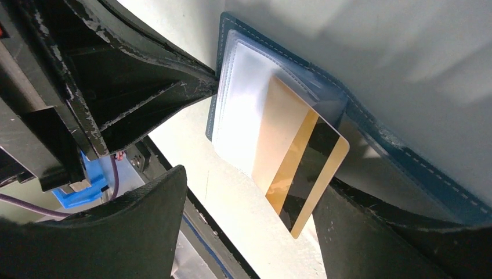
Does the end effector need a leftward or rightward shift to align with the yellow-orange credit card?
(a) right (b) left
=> a
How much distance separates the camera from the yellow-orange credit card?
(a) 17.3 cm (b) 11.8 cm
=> b
